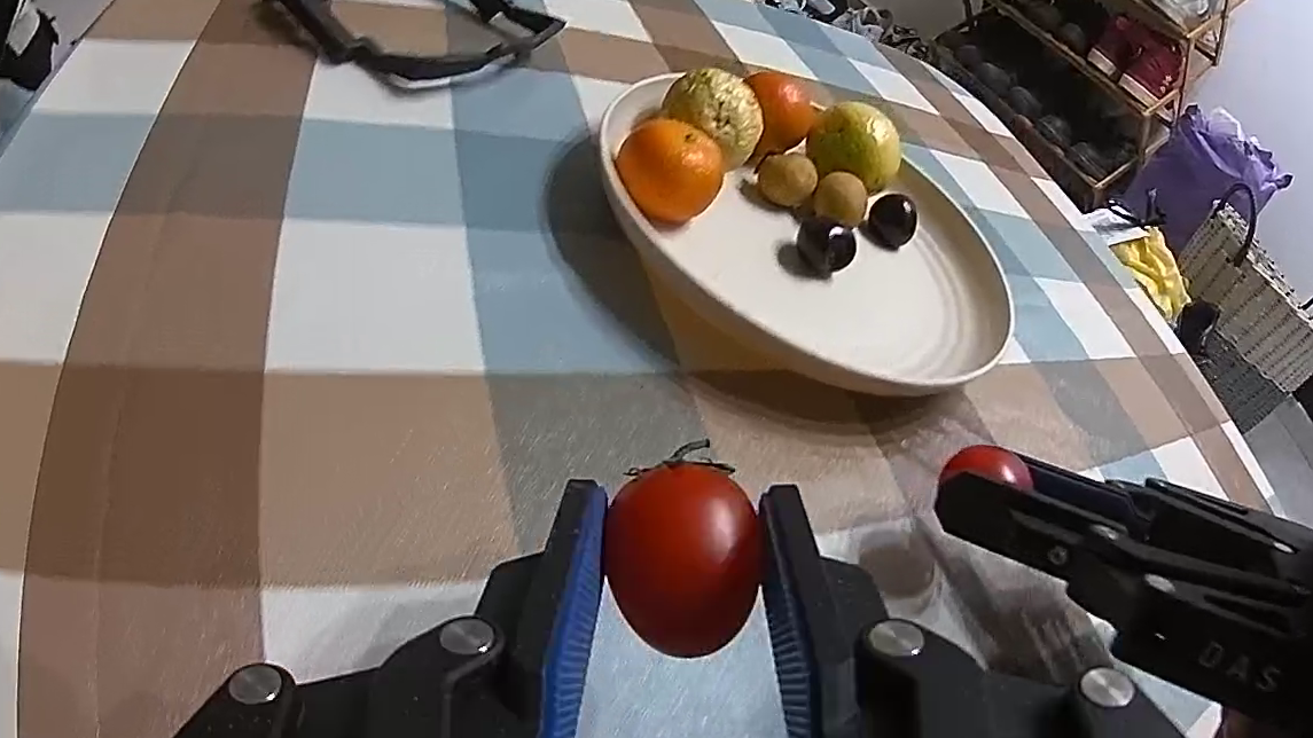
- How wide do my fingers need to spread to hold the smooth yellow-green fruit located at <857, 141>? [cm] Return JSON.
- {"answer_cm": 4.5}
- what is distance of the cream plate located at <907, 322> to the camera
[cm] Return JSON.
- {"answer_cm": 30.3}
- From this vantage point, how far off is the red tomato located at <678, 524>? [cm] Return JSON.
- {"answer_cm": 11.3}
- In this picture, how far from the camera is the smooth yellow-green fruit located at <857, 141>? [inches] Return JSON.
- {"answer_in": 12.8}
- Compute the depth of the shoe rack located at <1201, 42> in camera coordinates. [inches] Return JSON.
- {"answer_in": 48.6}
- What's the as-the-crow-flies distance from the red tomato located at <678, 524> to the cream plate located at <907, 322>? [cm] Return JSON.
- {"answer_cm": 21.7}
